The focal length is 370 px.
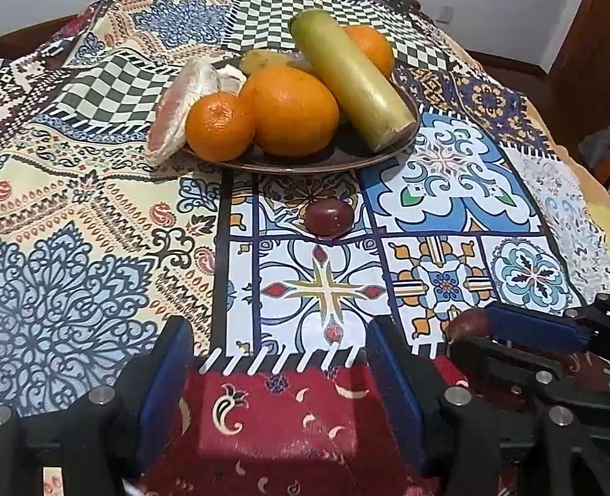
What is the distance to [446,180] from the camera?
0.24 metres

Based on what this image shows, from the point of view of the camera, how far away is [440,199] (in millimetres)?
223

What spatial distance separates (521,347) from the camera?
0.530ft

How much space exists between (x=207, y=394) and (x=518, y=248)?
0.20m

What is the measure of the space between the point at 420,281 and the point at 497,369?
0.219 feet

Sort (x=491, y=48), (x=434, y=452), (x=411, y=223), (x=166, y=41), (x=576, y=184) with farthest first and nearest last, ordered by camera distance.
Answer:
(x=491, y=48) → (x=166, y=41) → (x=576, y=184) → (x=411, y=223) → (x=434, y=452)

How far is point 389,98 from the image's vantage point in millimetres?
199

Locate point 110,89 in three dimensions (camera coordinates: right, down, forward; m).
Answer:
(-0.159, -0.129, 0.253)

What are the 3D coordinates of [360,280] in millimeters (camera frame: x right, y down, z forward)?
(28, 16, 185)

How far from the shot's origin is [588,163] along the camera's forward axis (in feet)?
4.39

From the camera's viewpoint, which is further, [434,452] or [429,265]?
[429,265]

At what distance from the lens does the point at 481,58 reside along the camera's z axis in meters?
1.69

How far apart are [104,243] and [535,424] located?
19.8cm

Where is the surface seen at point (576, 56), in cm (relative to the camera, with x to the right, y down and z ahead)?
(157.5, -105.0, 147.1)

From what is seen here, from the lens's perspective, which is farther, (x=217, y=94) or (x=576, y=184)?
(x=576, y=184)

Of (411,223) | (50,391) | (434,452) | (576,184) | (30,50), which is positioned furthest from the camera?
(30,50)

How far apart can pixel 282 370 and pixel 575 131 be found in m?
2.13

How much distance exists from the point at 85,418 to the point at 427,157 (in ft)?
0.82

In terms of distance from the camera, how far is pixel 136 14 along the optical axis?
1.141 feet

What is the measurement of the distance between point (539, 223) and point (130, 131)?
297 millimetres

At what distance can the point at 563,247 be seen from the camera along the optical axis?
0.728ft

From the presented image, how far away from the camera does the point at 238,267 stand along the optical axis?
0.18 m

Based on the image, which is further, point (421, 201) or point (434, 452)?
point (421, 201)
